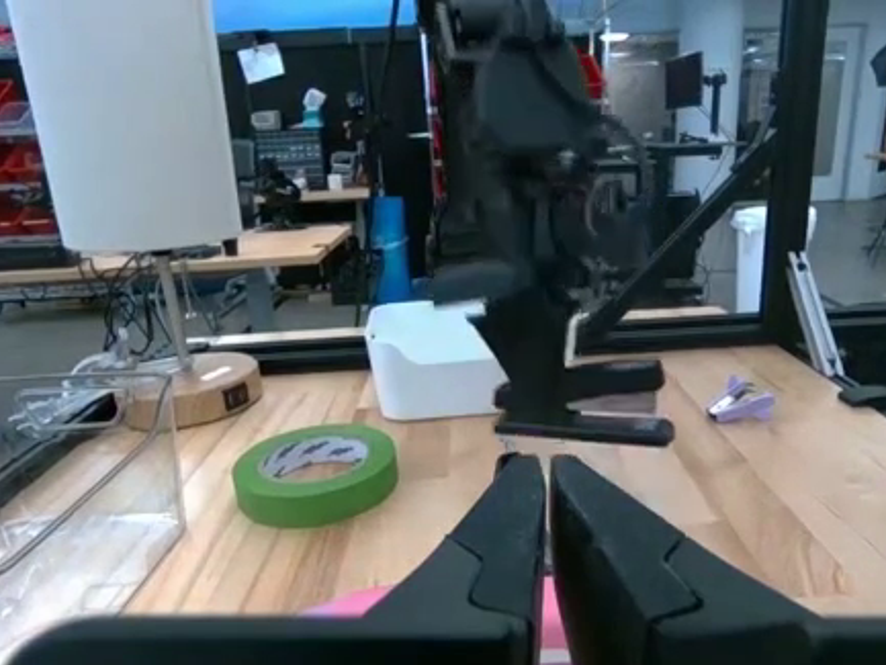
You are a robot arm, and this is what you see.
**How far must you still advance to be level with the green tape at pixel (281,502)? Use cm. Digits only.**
29.7

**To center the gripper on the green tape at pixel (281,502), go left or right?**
left

